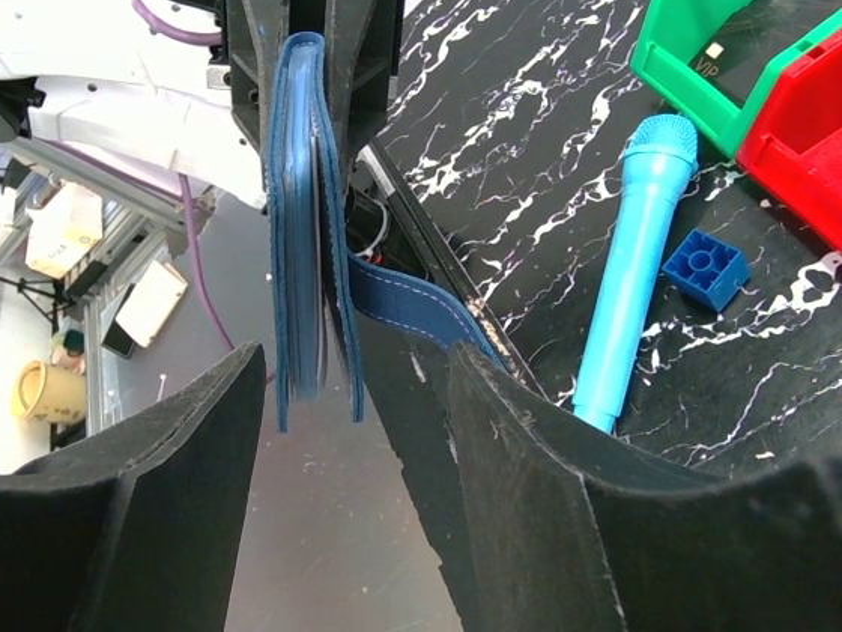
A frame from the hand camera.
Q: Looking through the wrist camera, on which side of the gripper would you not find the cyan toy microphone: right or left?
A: left
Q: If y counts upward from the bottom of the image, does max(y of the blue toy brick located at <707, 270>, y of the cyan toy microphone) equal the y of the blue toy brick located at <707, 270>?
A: no
